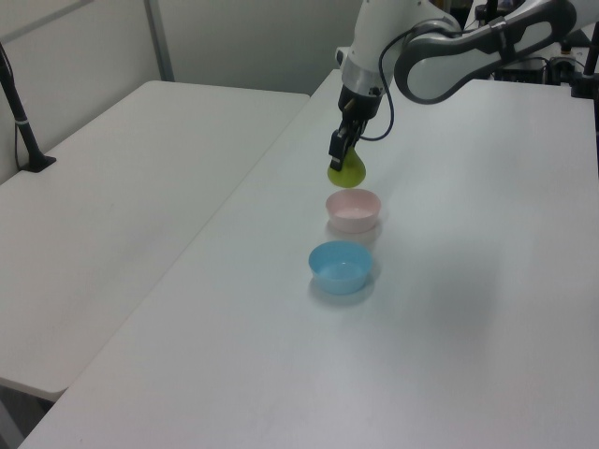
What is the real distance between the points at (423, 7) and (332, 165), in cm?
33.5
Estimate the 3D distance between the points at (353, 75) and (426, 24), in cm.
14.3
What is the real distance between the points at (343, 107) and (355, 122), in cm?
3.6
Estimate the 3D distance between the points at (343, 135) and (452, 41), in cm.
26.2
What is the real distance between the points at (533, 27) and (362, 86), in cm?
28.2
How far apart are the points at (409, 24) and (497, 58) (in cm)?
15.8
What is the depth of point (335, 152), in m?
1.062
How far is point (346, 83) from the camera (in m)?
0.985
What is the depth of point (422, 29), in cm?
88.1
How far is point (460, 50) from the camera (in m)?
0.820
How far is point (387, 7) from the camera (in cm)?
87.4
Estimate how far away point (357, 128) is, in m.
1.050
